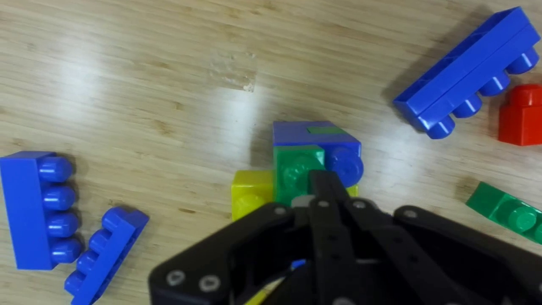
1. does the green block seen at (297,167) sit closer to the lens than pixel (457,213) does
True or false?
True
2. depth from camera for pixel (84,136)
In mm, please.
331 millimetres
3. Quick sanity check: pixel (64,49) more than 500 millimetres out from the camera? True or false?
False
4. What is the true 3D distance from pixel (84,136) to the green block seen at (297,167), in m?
0.264 metres
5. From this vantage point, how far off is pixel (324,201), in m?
0.130 metres
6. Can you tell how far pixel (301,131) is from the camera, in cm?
25.8 centimetres
